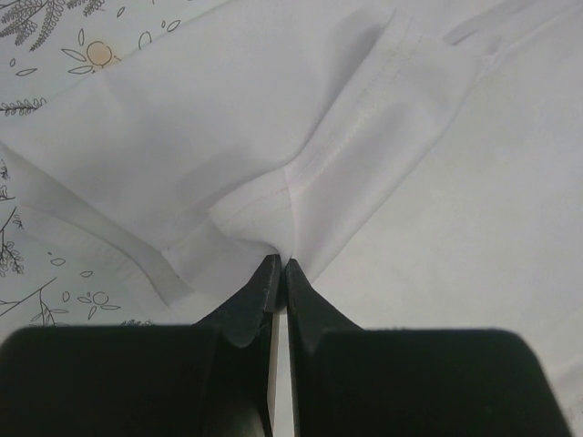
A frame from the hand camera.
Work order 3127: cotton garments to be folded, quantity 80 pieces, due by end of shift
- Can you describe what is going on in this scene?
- A black two-fingered gripper is at a piece of plain white fabric, with its tips meeting at a fold. The fabric looks like a garment with stitched edges, and it lies rumpled over a pale surface with a botanical pattern.
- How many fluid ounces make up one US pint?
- One US pint is 16 US fluid ounces.
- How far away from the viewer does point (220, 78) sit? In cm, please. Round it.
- 17 cm
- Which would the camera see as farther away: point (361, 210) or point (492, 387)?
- point (361, 210)
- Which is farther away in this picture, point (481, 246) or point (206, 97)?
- point (481, 246)
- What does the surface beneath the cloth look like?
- It is a pale surface printed with dark line drawings of leaves, sprigs and flowers.
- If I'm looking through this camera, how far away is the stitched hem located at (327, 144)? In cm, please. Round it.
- 18 cm
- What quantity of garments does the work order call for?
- 80 pieces
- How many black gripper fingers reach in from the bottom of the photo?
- Two black gripper fingers reach in from the bottom.
